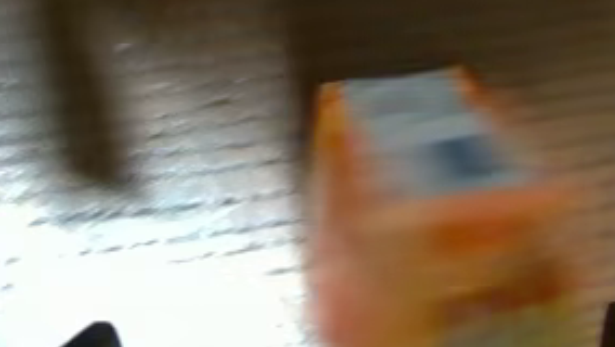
how far away is the spot at pixel (310, 24) from the camera in this shot
11.6 cm
What's the camera depth reading for the spot at pixel (509, 263)?
9.6 cm
What's the distance to the spot at pixel (59, 74) from the camera position?
11.2 cm
